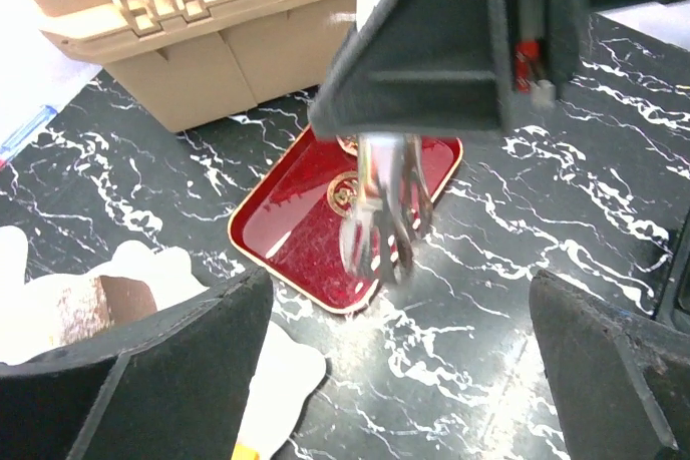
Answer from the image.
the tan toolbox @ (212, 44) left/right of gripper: left
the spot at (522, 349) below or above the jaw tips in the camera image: below
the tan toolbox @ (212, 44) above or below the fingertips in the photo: above
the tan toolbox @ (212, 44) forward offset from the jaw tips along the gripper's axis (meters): 0.301
